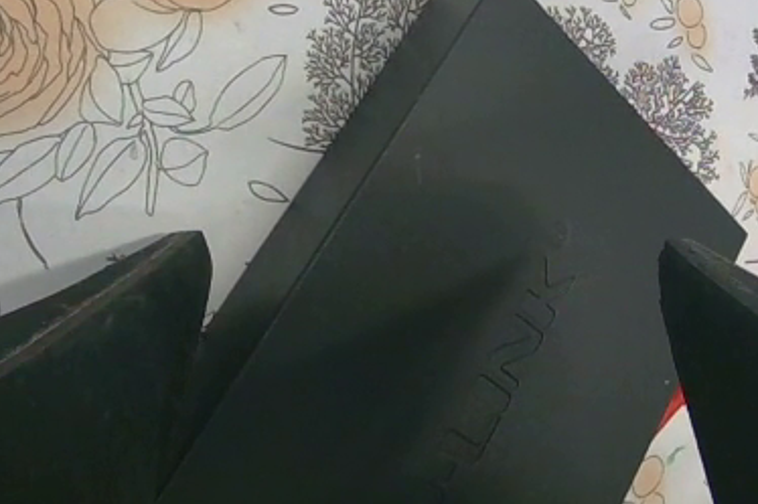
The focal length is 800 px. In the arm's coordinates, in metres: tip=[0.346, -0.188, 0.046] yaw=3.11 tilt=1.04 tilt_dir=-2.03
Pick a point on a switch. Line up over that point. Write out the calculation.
Switch: pixel (455, 375)
Going straight down, the gripper lands at: (426, 254)
Offset right in the picture: about 0.007 m
Offset up in the picture: about -0.024 m
Picture right, in the arm's axes = (cos(yaw), sin(yaw)) = (cos(3.11), sin(3.11)) = (-1.000, 0.032)
Picture up, in the arm's axes = (-sin(yaw), cos(yaw)) = (-0.032, -1.000)
Move = offset right * picture right + offset up * picture up = 0.007 * (-1.000, 0.032) + (-0.024) * (-0.032, -1.000) = (-0.006, 0.024) m
New position = tip + move = (0.346, -0.188) + (-0.006, 0.024) = (0.340, -0.164) m
Distance to move = sqrt((-0.006)^2 + 0.024^2) = 0.025 m
Already lined up (within 0.02 m)? 0.025 >= 0.02, so no
